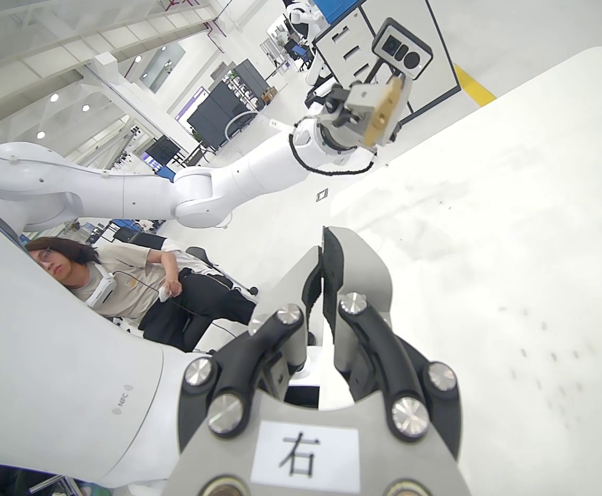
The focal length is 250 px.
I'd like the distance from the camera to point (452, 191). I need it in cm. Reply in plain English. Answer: Looking through the camera, point (452, 191) is about 40.7 centimeters away.
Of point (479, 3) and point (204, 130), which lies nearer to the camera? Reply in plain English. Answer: Depth-wise, of point (479, 3) and point (204, 130), the nearer is point (479, 3).
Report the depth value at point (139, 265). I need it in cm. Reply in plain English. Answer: The depth at point (139, 265) is 119.9 centimeters.
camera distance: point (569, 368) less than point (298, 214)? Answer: yep
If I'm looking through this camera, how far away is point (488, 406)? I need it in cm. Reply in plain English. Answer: The depth of point (488, 406) is 22.6 centimeters.
